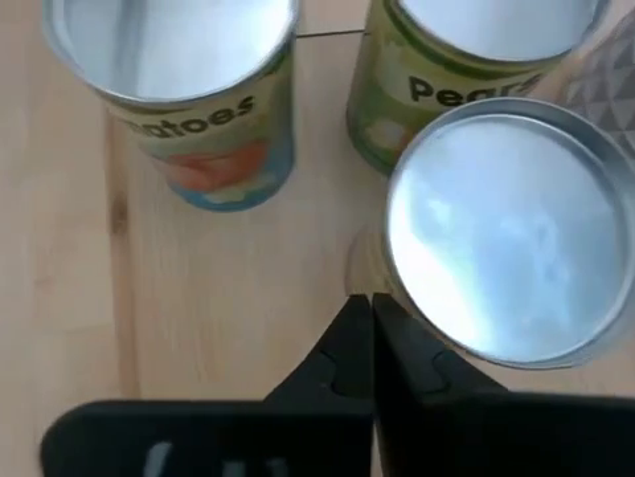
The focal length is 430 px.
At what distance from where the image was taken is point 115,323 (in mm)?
236

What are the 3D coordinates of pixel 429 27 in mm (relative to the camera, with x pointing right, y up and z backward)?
(32, 60, -121)

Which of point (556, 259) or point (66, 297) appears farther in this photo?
point (66, 297)

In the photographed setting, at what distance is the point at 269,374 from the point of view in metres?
0.193

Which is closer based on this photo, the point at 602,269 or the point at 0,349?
the point at 602,269

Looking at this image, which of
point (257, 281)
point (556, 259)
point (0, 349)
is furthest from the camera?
point (0, 349)

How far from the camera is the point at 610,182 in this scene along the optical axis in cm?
11.1

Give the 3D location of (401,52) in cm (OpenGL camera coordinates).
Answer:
(2.6, 5.8, -13.3)

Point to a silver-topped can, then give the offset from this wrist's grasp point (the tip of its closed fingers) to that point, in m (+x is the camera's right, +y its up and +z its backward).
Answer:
(513, 232), offset (0.038, 0.021, 0.000)

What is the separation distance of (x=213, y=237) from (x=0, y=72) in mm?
187

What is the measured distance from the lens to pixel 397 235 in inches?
4.34

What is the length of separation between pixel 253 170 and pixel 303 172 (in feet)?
0.156

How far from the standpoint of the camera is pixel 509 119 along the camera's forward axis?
0.114 metres

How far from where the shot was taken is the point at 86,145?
25.7 centimetres

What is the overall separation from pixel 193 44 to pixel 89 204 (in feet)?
0.547

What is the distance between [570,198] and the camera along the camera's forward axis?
0.361ft

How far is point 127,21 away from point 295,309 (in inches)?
5.12

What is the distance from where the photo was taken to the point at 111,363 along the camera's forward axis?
0.232 m
